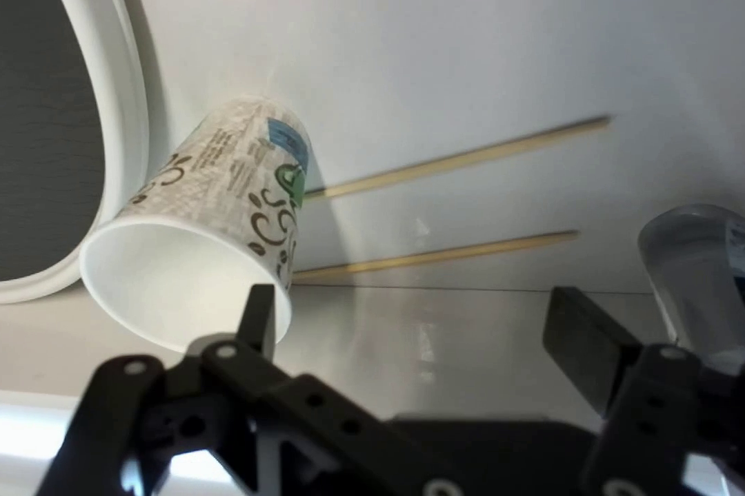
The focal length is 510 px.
the swirl-printed paper coffee cup at column 156, row 271 est. width: 7.6 cm
the swirl-printed paper coffee cup at column 156, row 271 length: 11.8 cm
